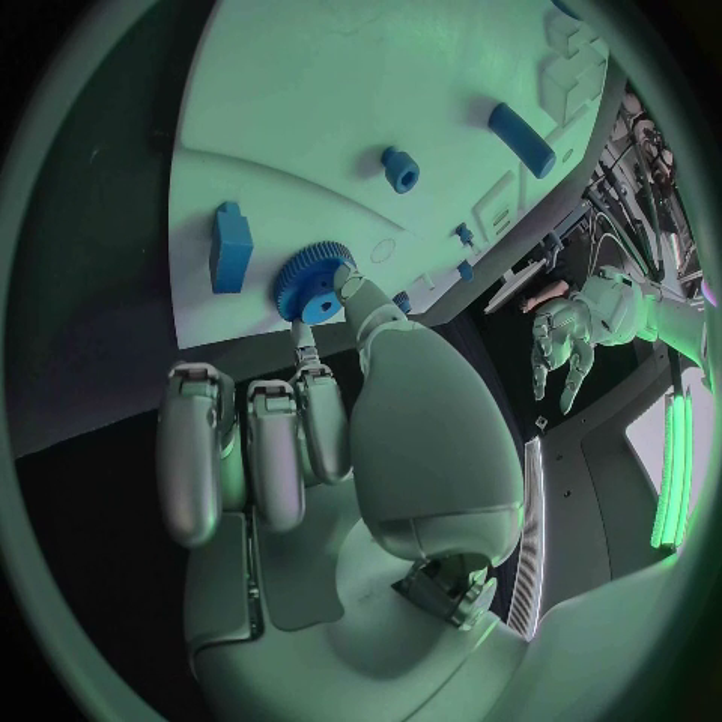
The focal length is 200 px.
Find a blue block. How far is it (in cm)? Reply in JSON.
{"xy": [229, 248], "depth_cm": 5.8}
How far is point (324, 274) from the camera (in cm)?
11.8
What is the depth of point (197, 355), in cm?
13.0
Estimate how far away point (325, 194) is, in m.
0.087
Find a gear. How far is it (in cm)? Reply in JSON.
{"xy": [312, 285], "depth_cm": 11.7}
